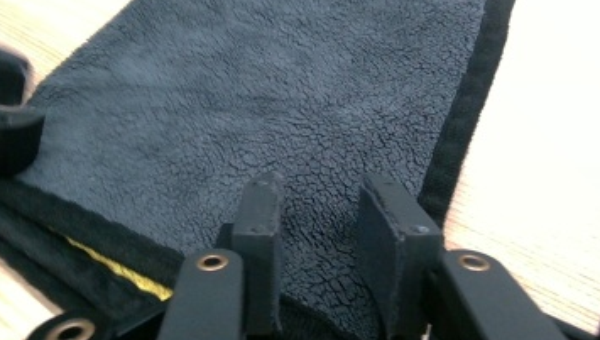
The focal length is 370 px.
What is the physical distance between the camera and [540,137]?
0.483ft

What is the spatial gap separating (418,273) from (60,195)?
117 mm

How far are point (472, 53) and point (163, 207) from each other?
0.15m

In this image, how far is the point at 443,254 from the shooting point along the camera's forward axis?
7.0 cm

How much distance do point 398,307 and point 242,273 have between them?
0.03 m

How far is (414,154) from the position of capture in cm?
12.7

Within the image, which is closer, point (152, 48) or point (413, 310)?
point (413, 310)

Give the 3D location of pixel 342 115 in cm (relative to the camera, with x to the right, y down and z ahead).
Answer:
(1.6, -2.1, 14.4)

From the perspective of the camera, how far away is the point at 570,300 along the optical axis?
109 mm

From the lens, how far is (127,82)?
0.553 ft

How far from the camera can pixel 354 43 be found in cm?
17.7

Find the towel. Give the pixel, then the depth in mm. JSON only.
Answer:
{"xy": [271, 88], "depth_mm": 162}

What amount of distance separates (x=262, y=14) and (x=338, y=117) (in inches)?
3.18

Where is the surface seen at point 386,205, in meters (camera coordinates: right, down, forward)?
(0.019, 0.008, 0.081)

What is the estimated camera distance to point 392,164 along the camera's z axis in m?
0.12

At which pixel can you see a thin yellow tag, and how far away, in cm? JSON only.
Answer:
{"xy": [114, 266], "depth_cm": 10.1}

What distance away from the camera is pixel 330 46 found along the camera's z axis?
17.7 cm

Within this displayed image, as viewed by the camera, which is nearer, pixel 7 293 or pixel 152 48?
pixel 7 293

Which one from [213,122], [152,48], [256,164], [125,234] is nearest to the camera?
[125,234]
